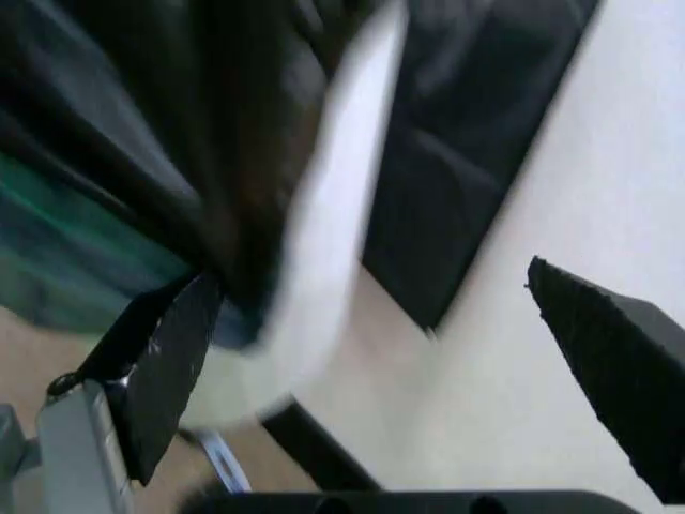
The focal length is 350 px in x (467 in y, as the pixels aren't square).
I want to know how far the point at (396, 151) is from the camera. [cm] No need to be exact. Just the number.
33
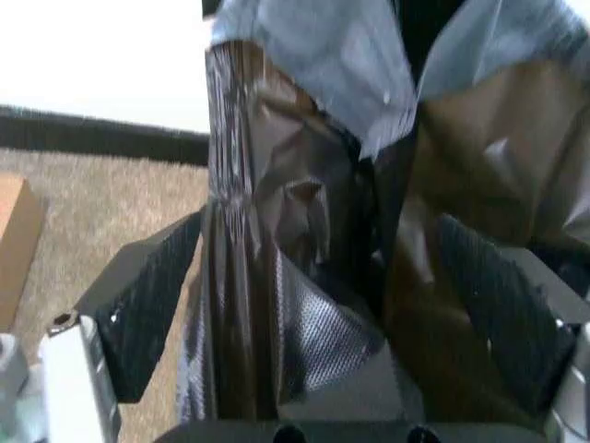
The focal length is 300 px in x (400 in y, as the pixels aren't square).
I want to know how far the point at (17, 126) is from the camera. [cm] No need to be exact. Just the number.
38
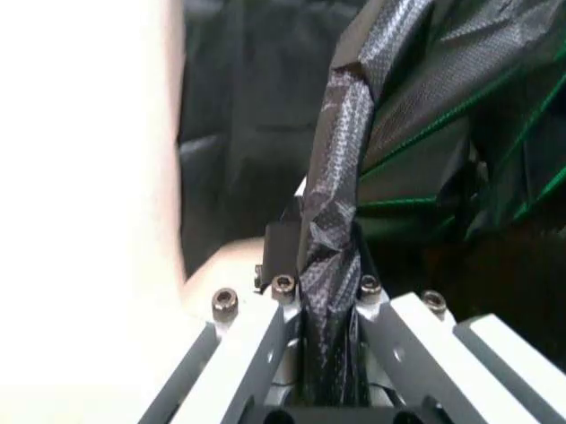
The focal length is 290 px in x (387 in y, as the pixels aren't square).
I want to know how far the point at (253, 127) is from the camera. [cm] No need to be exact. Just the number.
33
